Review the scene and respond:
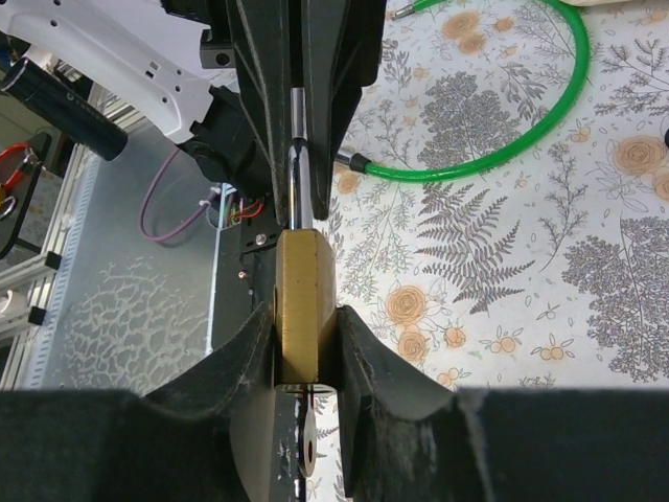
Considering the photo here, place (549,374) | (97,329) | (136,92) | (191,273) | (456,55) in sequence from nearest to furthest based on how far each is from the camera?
(549,374), (136,92), (456,55), (191,273), (97,329)

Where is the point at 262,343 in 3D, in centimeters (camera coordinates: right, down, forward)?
(-1.7, 2.2, 10.6)

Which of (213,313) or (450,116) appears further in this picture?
(213,313)

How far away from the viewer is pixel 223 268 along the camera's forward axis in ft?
1.897

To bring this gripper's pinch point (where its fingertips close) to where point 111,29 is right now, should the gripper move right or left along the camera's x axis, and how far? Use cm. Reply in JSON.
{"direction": "left", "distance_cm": 20.1}

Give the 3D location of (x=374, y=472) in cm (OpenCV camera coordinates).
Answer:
(0.6, 3.5, 7.1)

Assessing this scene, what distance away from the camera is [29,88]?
70.6cm

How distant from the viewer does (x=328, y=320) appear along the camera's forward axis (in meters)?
0.122

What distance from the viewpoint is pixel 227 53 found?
19.4 cm

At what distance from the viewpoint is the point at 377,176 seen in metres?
0.520

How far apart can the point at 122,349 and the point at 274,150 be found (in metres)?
0.560

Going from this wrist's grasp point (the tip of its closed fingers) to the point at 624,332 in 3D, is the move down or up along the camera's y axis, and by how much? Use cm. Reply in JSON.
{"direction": "down", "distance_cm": 4.1}

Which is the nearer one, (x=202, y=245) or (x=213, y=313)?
(x=213, y=313)

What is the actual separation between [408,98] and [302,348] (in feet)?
1.638

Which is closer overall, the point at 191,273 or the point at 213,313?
the point at 213,313

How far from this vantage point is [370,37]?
185mm

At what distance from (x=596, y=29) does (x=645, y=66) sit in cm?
7.1

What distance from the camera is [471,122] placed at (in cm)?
49.5

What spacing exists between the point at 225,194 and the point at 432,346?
0.376m

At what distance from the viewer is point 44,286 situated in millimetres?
779

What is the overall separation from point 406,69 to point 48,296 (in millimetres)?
691

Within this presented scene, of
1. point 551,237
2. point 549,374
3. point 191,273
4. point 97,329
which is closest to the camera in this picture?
point 549,374

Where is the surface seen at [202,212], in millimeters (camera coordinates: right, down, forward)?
(-193, -56, 650)

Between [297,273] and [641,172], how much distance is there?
389 millimetres

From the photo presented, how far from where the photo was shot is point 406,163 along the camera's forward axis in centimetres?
51.4

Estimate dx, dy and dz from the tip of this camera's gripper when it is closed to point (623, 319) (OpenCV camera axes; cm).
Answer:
(22.8, 3.2, 20.3)

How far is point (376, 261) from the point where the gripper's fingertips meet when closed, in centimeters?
33.3
